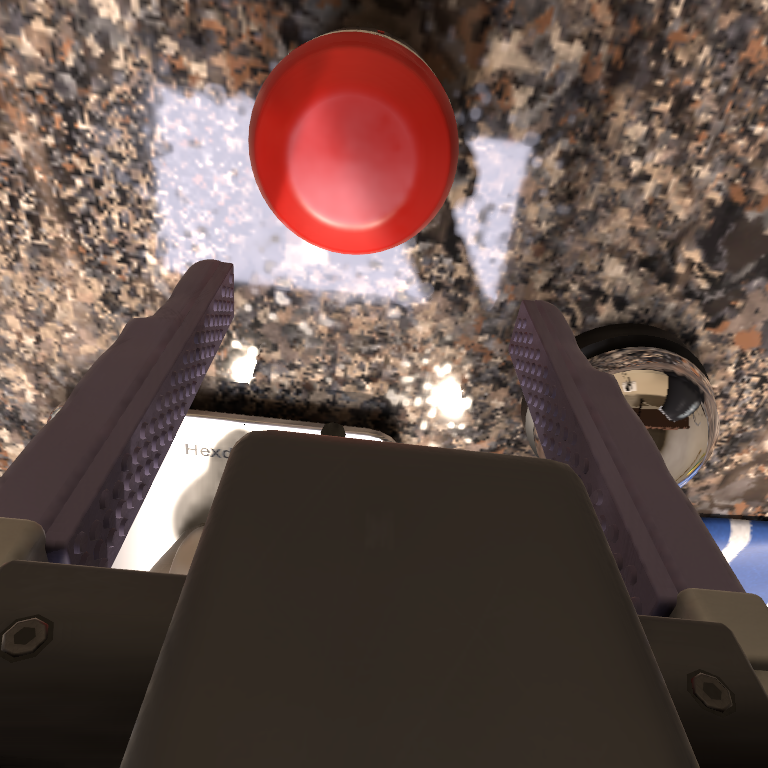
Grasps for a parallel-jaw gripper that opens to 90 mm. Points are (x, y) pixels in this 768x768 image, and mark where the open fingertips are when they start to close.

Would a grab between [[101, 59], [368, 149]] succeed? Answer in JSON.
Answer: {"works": false, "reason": "finger_hits_object"}

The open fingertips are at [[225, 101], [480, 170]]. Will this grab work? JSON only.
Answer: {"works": true}

